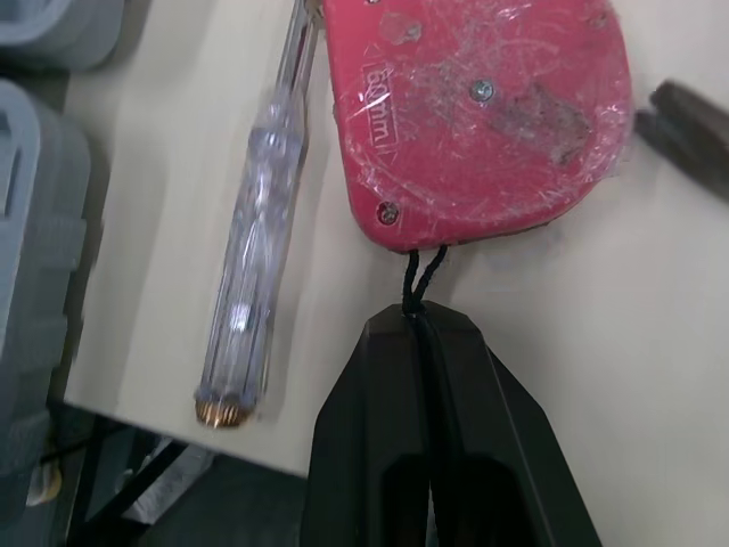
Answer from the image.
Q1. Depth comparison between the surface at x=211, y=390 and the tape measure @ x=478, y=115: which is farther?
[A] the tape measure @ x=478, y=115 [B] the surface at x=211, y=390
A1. [B]

